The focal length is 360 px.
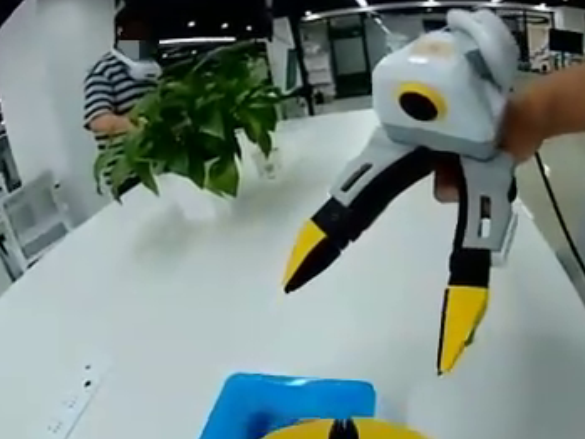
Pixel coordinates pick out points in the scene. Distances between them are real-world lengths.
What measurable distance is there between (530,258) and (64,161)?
10.916 ft

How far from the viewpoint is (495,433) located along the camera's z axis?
207mm

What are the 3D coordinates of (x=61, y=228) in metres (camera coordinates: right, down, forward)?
(-1.657, 0.014, 2.136)

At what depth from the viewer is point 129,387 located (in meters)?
0.344

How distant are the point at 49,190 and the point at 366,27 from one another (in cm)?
546.4

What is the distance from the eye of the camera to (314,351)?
1.141 feet

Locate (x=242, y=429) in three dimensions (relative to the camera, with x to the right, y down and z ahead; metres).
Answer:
(-0.048, 0.174, 0.258)

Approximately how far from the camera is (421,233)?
513mm

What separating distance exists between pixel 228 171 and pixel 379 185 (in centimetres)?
46.0

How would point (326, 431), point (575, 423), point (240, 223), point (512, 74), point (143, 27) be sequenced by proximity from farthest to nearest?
point (143, 27), point (240, 223), point (575, 423), point (512, 74), point (326, 431)

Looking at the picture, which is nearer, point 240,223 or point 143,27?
point 240,223

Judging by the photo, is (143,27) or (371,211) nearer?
(371,211)

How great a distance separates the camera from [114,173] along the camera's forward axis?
59.4 centimetres

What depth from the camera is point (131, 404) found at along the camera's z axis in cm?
32.1

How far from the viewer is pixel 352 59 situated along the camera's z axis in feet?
19.096

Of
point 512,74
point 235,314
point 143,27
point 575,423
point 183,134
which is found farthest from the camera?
point 143,27

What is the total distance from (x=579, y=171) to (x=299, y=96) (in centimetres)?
253.7

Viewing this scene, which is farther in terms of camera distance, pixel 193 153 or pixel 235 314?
pixel 193 153

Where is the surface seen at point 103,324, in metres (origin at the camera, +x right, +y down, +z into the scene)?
(-0.299, 0.151, 0.477)

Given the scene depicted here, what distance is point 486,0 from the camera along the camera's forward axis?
4579 millimetres

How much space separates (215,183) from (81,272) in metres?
0.367

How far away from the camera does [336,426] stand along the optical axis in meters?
0.101

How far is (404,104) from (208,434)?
257 millimetres
